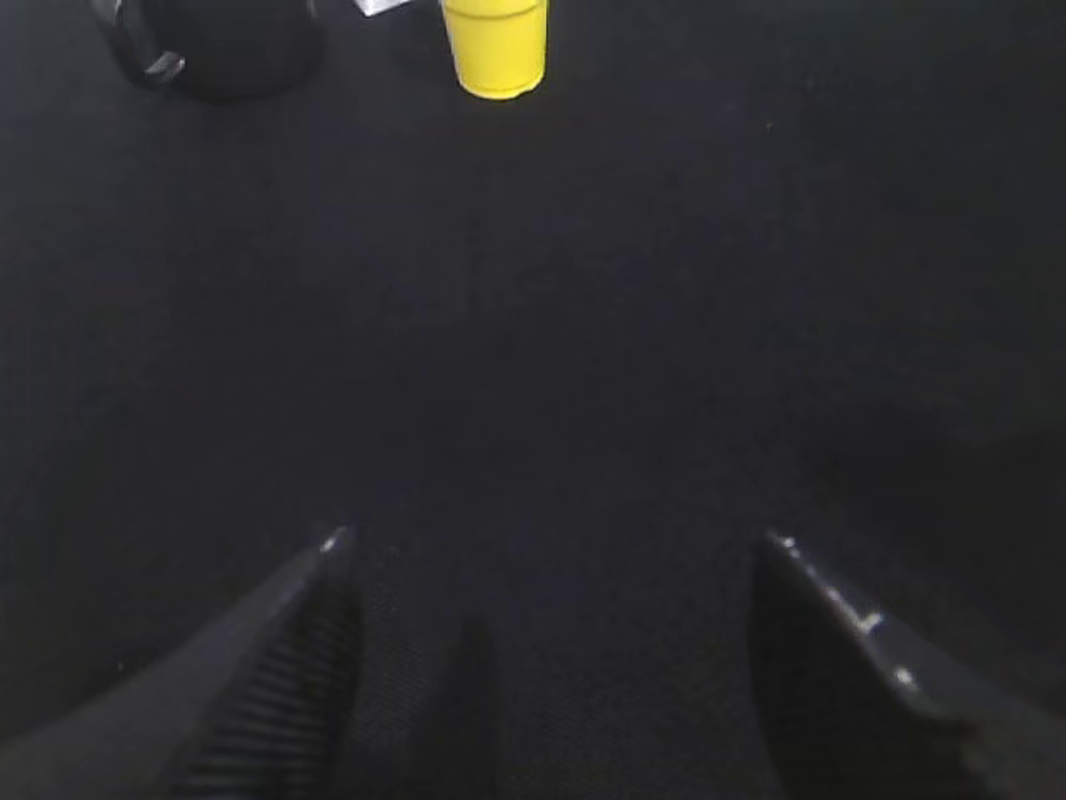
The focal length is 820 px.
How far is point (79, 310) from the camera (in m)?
0.359
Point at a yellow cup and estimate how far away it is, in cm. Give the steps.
Location: (497, 37)
Endpoints: (452, 50), (545, 50)
Apparent span = 545 - 452 = 93 px
Actual span ≈ 4.8 cm
Depth = focal length · actual span / apparent span = 820 · 4.8 / 93 = 42.3 cm
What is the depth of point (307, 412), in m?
0.323
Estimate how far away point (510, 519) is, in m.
0.294
